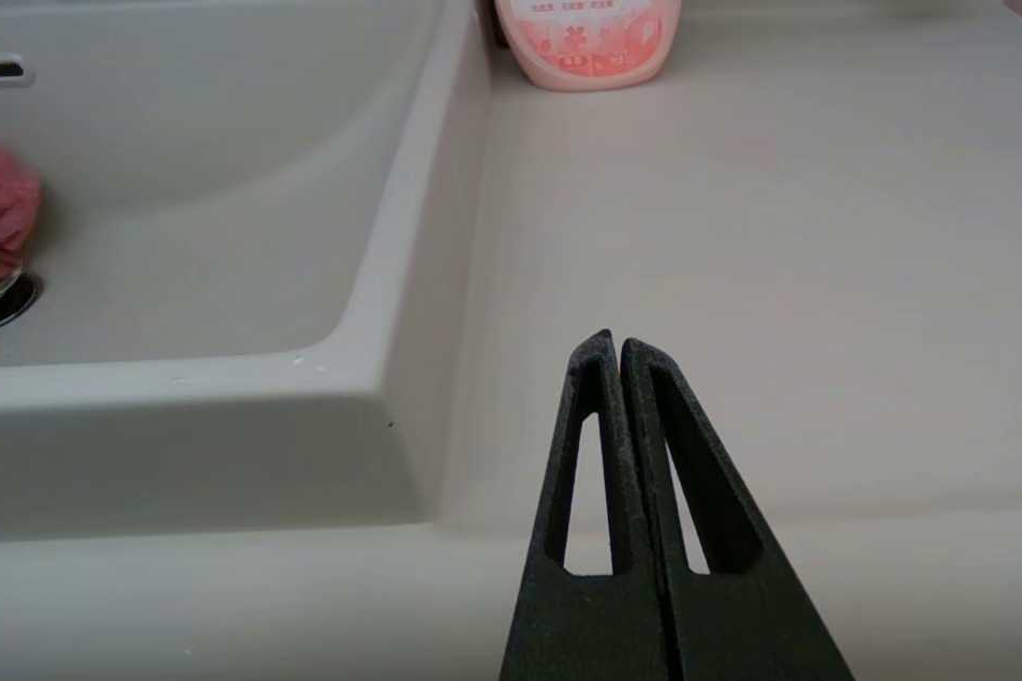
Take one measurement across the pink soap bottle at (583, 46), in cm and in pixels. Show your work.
Physical span ≈ 9.4 cm
Edge pixels: (508, 46), (671, 46)
Apparent span = 671 - 508 = 163 px
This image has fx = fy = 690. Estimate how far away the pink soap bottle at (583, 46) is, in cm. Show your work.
Depth = focal length · physical span / apparent span = 690 · 9.4 / 163 = 39.8 cm
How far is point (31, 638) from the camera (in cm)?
18.4
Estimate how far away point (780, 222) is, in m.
0.309
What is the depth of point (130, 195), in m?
0.431
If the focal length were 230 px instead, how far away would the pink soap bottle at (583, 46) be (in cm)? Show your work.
Depth = focal length · physical span / apparent span = 230 · 9.4 / 163 = 13.3 cm
